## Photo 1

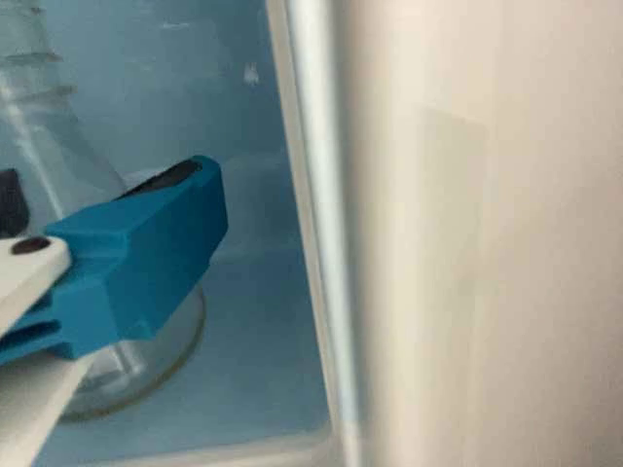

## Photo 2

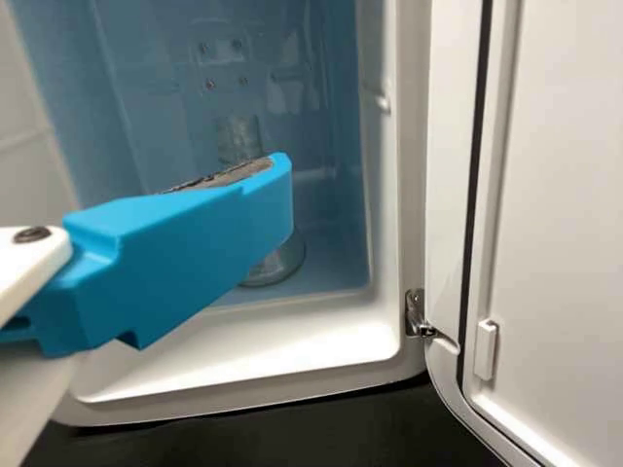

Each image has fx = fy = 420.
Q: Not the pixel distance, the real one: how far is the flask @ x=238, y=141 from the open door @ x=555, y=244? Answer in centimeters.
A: 30.6 cm.
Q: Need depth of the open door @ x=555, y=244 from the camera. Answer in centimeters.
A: 17.1 cm.
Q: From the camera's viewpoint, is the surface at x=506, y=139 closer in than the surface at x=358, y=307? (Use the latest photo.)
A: Yes.
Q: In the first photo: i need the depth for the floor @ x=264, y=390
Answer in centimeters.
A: 15.3 cm.
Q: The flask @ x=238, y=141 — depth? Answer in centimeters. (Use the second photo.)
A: 41.1 cm.
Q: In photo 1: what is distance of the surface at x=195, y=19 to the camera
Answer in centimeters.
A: 19.7 cm.
